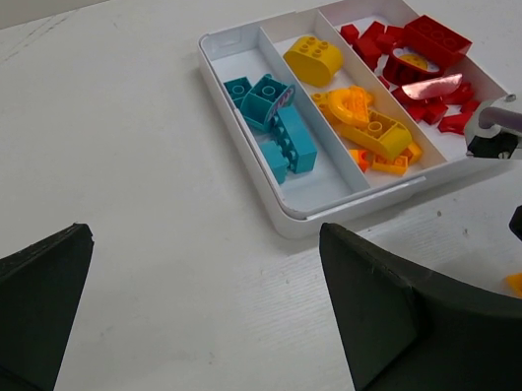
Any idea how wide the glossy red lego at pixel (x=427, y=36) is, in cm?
4.0 cm.

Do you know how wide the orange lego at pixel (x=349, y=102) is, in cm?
4.2 cm.

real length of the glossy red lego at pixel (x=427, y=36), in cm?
7.0 cm.

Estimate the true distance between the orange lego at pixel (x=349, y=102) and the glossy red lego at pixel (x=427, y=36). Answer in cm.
12.5 cm.

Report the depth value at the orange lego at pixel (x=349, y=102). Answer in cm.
39.4 cm.

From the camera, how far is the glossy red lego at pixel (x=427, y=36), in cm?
41.7 cm.

